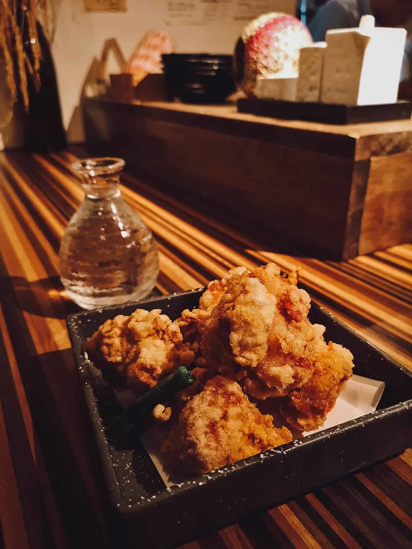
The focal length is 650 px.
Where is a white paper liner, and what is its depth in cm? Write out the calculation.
Pixel: (340, 413)
Endpoints: (142, 443), (380, 397)
Span in the image = √((380 − 142)² + (443 − 397)²) = 242 px
Physical span ≈ 14.5 cm
Distance from the camera = focal length × physical span ÷ span in the image = 650 × 14.5 ÷ 242 = 38.9 cm
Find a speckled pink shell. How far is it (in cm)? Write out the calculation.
Pixel: (271, 48)
Endpoints: (240, 88), (295, 18)
Span in the image = √((295 − 240)² + (88 − 18)²) = 89 px
Physical span ≈ 10.7 cm
Distance from the camera = focal length × physical span ÷ span in the image = 650 × 10.7 ÷ 89 = 78.1 cm
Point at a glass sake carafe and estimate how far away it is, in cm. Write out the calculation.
Pixel: (106, 243)
Endpoints: (99, 158), (112, 304)
Span in the image = √((112 − 99)² + (304 − 158)²) = 147 px
Physical span ≈ 11.4 cm
Distance from the camera = focal length × physical span ÷ span in the image = 650 × 11.4 ÷ 147 = 50.4 cm
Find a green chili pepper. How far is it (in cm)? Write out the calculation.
Pixel: (151, 401)
Endpoints: (114, 431), (189, 370)
Span in the image = √((189 − 114)² + (431 − 370)²) = 97 px
Physical span ≈ 5.3 cm
Distance from the camera = focal length × physical span ÷ span in the image = 650 × 5.3 ÷ 97 = 35.5 cm
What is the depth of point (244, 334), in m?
0.35
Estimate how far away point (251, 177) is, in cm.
75.8
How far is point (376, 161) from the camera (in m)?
0.62
